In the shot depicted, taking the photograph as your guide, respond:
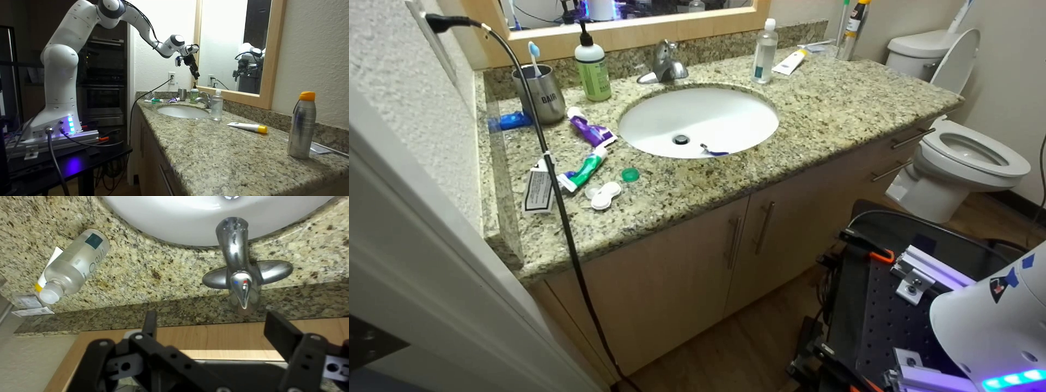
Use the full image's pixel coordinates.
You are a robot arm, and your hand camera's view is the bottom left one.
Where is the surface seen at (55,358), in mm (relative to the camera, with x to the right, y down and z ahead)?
(-309, 167, 519)

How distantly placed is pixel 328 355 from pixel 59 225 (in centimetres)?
45.8

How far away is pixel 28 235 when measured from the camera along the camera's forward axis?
0.436 meters

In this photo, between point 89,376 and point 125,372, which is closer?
point 89,376

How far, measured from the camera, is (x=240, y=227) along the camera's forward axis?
256mm

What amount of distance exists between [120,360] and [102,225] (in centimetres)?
33.2

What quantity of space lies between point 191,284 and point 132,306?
0.180 metres

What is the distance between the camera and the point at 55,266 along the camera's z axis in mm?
300

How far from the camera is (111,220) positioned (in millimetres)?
367

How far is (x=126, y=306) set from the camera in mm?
531

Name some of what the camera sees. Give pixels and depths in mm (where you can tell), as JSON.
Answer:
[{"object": "clear bottle", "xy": [79, 261]}, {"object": "granite counter", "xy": [158, 277], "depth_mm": 441}, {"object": "handle", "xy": [242, 287], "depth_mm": 296}, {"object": "white basin", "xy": [168, 223], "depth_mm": 380}, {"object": "backsplash", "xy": [177, 313], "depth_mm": 441}, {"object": "tap", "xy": [234, 248], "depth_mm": 268}]

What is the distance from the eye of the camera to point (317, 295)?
0.346 m

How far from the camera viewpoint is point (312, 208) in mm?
294

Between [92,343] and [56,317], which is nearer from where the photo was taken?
[92,343]

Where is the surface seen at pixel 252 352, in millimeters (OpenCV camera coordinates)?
(123, 91, 316)

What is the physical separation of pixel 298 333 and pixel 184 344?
0.262 m

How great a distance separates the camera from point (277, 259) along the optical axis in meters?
0.348

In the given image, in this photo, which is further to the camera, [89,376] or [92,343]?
[92,343]
